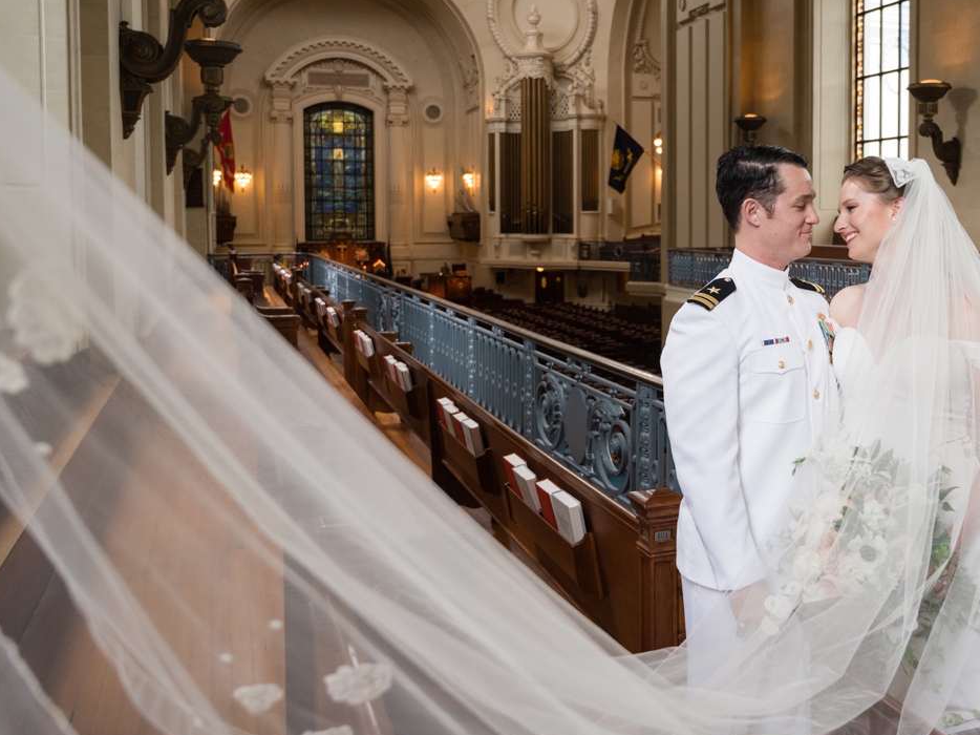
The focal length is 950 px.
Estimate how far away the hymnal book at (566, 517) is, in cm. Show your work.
Edges: (560, 489), (574, 545)
Physical span ≈ 21.5 cm
Span in pixels = √((574 − 560)² + (545 − 489)²) = 58 px
Depth = focal length × physical span / span in pixels = 950 × 21.5 / 58 = 352.2 cm
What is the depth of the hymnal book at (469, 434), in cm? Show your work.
Edges: (464, 413), (474, 456)
Physical span ≈ 22.7 cm
Span in pixels = √((474 − 464)² + (456 − 413)²) = 44 px
Depth = focal length × physical span / span in pixels = 950 × 22.7 / 44 = 490.1 cm
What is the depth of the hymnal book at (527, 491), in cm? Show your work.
Edges: (522, 463), (536, 512)
Physical span ≈ 21.7 cm
Span in pixels = √((536 − 522)² + (512 − 463)²) = 51 px
Depth = focal length × physical span / span in pixels = 950 × 21.7 / 51 = 404.2 cm
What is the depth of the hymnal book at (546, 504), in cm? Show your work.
Edges: (548, 479), (548, 524)
Physical span ≈ 18.7 cm
Span in pixels = 524 − 479 = 45 px
Depth = focal length × physical span / span in pixels = 950 × 18.7 / 45 = 394.8 cm
